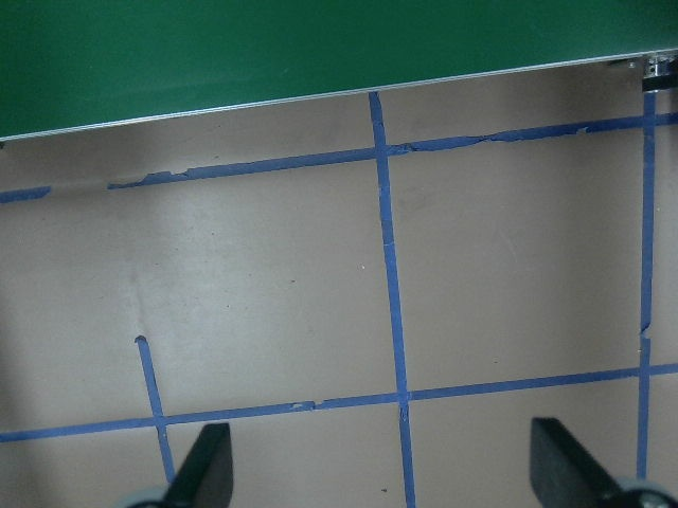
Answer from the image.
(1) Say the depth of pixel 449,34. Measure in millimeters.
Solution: About 347mm
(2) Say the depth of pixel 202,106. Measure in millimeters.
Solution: About 358mm
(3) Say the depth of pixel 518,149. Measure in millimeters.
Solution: About 432mm
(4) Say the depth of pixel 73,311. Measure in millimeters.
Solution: About 463mm
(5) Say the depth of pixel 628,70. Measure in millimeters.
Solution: About 417mm
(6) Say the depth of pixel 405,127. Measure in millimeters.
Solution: About 427mm
